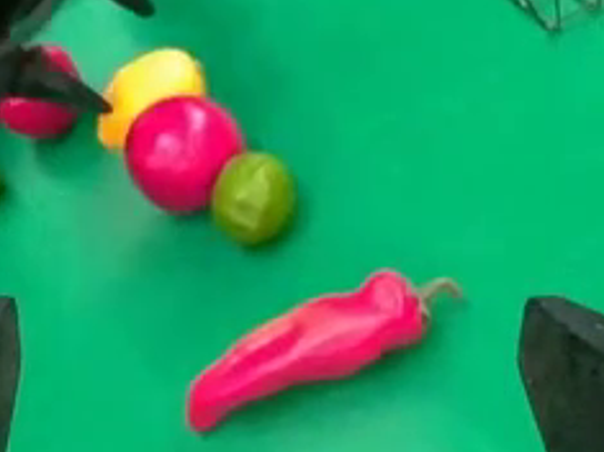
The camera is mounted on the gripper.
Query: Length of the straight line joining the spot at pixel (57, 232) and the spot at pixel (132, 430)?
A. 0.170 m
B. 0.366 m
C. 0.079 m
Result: A
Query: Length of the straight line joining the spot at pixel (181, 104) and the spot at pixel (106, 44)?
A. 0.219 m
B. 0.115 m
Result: A
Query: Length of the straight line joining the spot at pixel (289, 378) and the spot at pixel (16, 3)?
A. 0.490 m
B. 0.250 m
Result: B
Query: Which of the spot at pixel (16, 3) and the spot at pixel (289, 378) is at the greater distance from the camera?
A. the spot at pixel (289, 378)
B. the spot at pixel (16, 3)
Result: B
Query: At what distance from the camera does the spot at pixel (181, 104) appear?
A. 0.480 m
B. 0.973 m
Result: A
